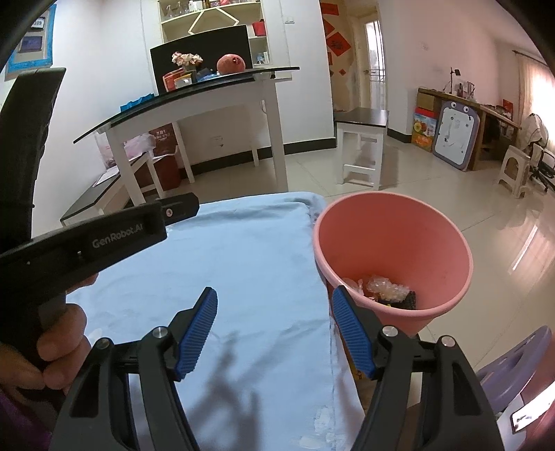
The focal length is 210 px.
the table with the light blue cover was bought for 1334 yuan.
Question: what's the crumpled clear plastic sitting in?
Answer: in the round pink tub

Question: For the log: distance between the spot at (302, 214) and the round pink bucket located at (434, 243) (m)? Round it.
Answer: 0.22

Question: Give me the range from the camera to the round pink bucket located at (434, 243). Answer in m. Round it.
Answer: 0.27

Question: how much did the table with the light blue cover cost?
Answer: it cost 1334 yuan.

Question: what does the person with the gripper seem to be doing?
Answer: not clear, maybe clearing trash off the table

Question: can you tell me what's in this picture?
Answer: a hand-held black gripper is over a table with a light blue cover, next to a pink tub with some crumpled plastic in it, in a tiled room with stools and a desk in the back.

